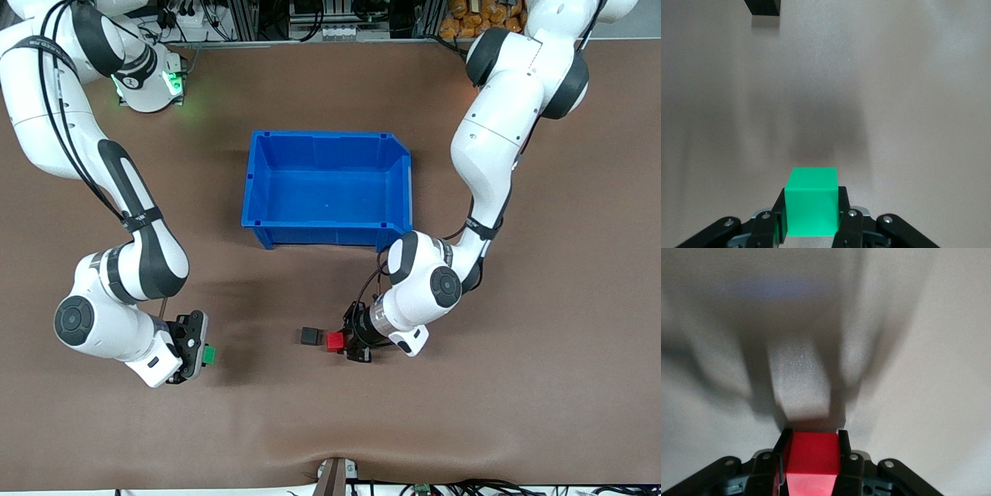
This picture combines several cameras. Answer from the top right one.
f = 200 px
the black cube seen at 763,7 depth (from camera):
23.3 cm.
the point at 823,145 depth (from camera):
22.9 cm.
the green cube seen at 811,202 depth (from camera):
12.5 cm.
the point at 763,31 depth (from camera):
24.5 cm.
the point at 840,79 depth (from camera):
23.8 cm.
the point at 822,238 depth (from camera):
21.8 cm.
